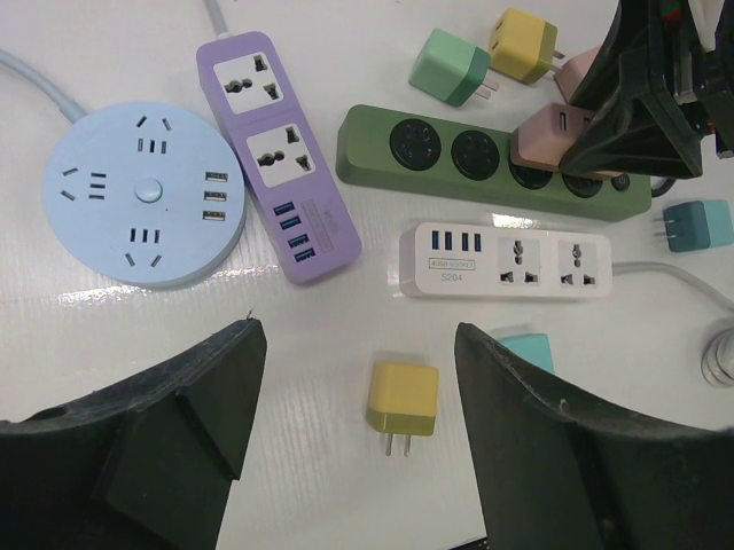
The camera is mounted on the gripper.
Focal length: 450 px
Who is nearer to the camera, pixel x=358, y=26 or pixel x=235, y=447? Pixel x=235, y=447 is nearer.
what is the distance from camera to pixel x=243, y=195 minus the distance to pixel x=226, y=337 Around 5.8 in, I think.
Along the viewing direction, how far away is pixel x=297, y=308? It's 11.8 in away.
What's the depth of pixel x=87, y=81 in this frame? That's 11.0 in.
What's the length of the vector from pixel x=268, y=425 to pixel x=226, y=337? About 7.4 in apart.
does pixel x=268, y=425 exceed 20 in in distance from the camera No.
